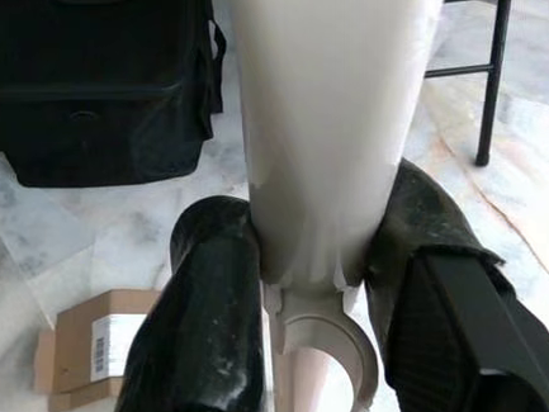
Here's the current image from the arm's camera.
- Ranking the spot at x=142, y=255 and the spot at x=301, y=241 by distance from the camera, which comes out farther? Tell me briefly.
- That would be the spot at x=142, y=255.
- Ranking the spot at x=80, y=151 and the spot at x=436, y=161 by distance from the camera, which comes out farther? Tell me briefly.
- That would be the spot at x=436, y=161.
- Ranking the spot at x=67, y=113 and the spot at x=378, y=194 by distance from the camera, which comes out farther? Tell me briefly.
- That would be the spot at x=67, y=113.
